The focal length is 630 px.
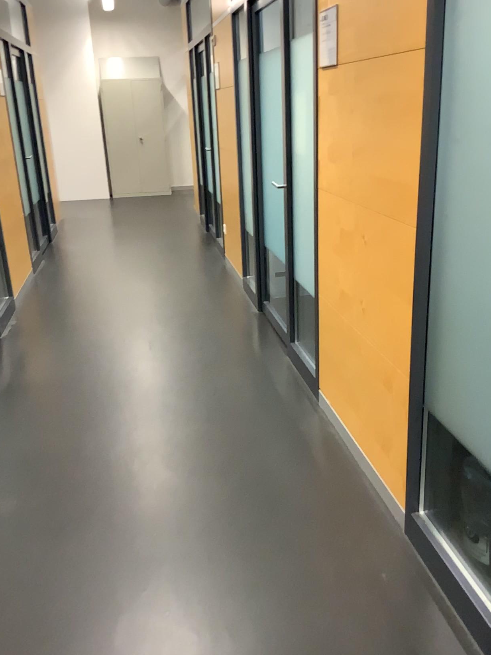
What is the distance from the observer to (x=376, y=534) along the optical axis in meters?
2.24

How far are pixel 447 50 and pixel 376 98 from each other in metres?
0.43

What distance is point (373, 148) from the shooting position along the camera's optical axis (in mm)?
2167

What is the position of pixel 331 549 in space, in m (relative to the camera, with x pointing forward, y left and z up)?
(2.17, -0.29, -0.76)

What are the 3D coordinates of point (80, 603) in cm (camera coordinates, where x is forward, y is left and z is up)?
(198, 51, -85)

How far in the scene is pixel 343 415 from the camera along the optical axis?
282 centimetres

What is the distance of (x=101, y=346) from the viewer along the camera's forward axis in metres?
4.09

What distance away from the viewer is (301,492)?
250cm

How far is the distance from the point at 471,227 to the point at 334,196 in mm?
934

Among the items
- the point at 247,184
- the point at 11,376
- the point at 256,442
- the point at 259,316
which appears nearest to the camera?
the point at 256,442

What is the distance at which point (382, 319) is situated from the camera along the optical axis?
7.25 ft

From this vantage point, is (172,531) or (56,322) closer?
(172,531)

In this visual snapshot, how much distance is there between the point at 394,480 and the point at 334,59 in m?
1.54

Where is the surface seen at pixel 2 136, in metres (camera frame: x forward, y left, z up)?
(4.66, 1.78, 1.40)

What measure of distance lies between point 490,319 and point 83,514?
166 cm

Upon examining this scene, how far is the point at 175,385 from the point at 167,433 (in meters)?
0.53

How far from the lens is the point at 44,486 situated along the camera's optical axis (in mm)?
2603

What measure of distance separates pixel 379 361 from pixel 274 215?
2022mm

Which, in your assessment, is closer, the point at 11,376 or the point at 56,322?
the point at 11,376

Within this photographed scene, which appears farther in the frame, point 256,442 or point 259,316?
point 259,316

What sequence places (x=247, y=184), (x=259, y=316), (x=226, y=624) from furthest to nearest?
(x=247, y=184) → (x=259, y=316) → (x=226, y=624)

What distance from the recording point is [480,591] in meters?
1.76

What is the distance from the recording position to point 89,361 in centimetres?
386
